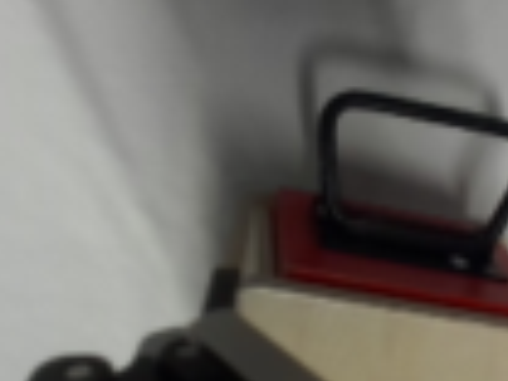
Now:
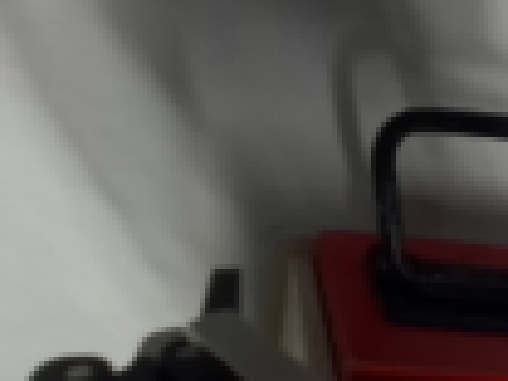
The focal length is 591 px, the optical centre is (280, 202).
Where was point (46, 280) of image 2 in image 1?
[53, 214]
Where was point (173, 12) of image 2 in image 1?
[176, 5]
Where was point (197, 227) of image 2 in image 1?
[181, 179]
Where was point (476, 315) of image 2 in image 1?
[388, 250]
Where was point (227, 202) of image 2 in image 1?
[206, 161]
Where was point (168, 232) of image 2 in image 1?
[157, 181]
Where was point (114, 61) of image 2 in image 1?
[127, 39]
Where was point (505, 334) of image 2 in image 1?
[408, 265]
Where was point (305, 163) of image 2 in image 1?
[271, 134]
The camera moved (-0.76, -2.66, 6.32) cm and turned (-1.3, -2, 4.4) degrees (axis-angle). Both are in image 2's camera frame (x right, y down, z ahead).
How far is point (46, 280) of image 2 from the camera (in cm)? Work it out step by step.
Match in image 1: (53, 214)
Lens distortion: small
Without the rotation = (53, 214) rotated by (1.3, 2, -4.4) degrees = (78, 217)
Parallax in y = 217 − 280 = -63 px
Pixels from centre = 217 − 202 = 15 px
Depth = (focal length × move down − pixels from centre × move ahead) ÷ parallax = (591 × (-2.66) − 15 × 6.32) ÷ (-63) = (-1572.06 − 94.8) ÷ (-63) = -1666.86 ÷ (-63) = 26.5 cm
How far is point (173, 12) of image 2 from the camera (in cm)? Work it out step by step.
Match in image 1: (176, 5)
Lens distortion: small
Without the rotation = (176, 5) rotated by (1.3, 2, -4.4) degrees = (181, -1)
Parallax in y = -1 − 12 = -13 px
Pixels from centre = -1 − 202 = -203 px
Depth = (focal length × move down − pixels from centre × move ahead) ÷ parallax = (591 × (-2.66) − (-203) × 6.32) ÷ (-13) = (-1572.06 − (-1282.96)) ÷ (-13) = -289.1 ÷ (-13) = 22.2 cm
